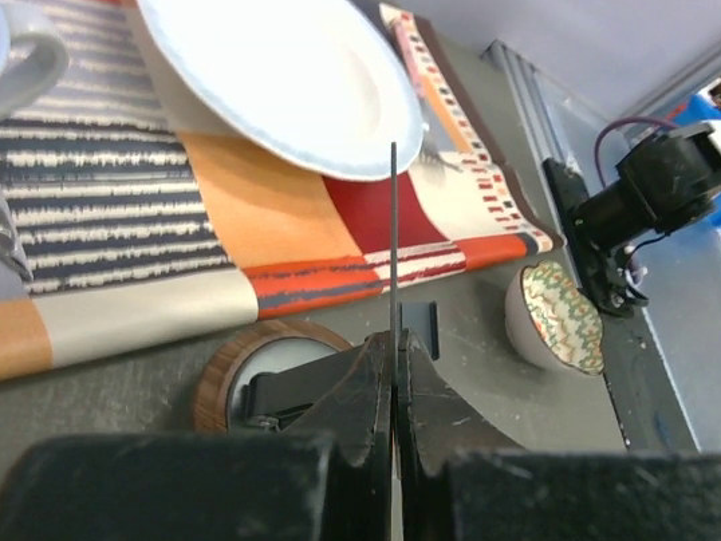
Along the viewing direction, how far away is point 310,259, in inches? Just the number.
12.2
Farther one, point 481,35 or point 302,342?
point 481,35
What's the camera's distance to point 180,380, in inches? Just the number.
9.5
What's the distance to point 58,296 from the camera position, in inches? Just the number.
8.6
Need depth of point 446,117 from the camera. Answer in inches. Just the number.
20.3
Tell me how far into the scene point 595,94 sits, measured from the camera. Answer in inches. Just the number.
31.9
Point 595,94 to point 310,259, how far, in inches? Just the number.
27.5
How distant is point 481,35 from point 180,380, in inches? Just the number.
25.0
